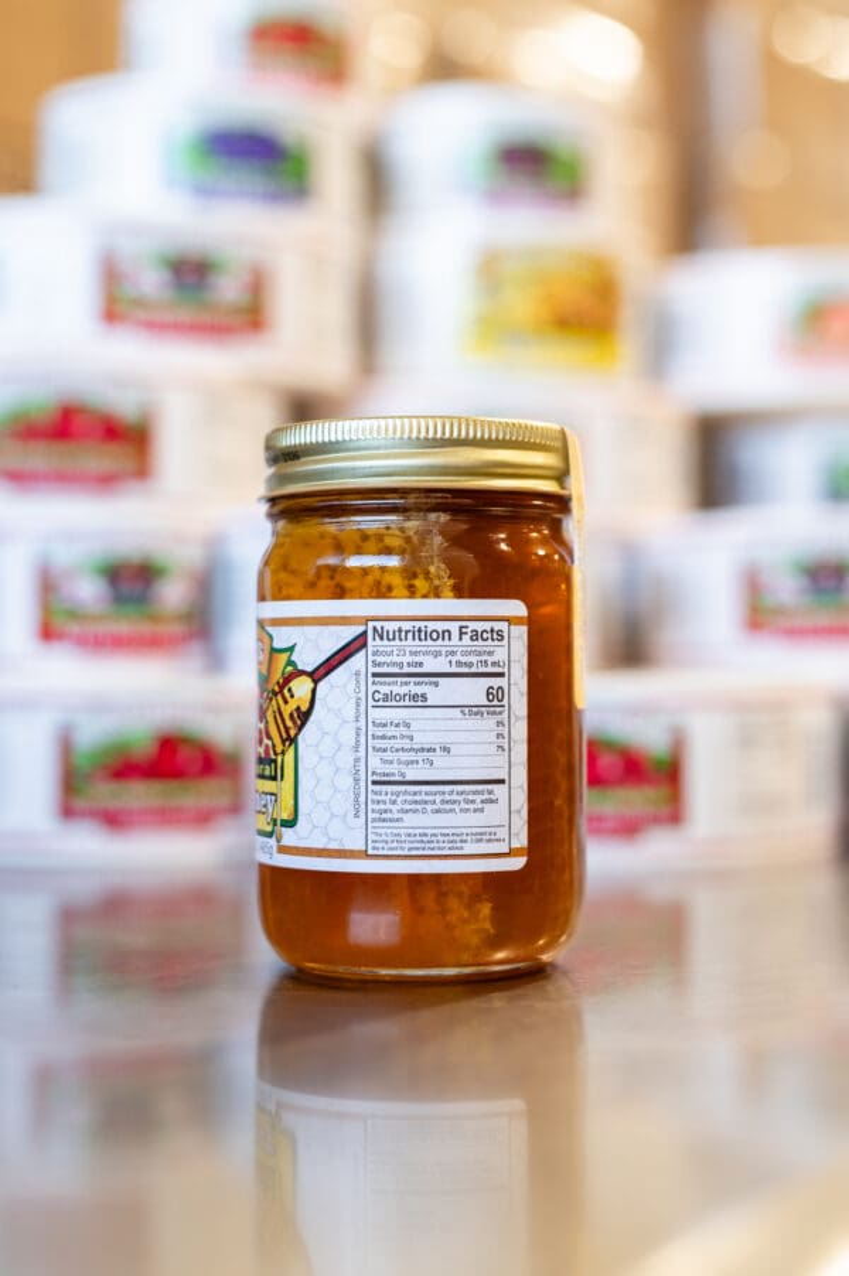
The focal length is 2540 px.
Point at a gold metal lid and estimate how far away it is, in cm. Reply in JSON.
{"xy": [418, 456], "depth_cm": 56.5}
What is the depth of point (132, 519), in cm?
86.9
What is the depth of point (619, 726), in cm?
84.9
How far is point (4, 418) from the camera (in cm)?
87.4
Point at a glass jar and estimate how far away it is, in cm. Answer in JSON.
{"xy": [422, 698], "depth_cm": 56.0}
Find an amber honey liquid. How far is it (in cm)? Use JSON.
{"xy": [556, 743], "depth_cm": 58.7}
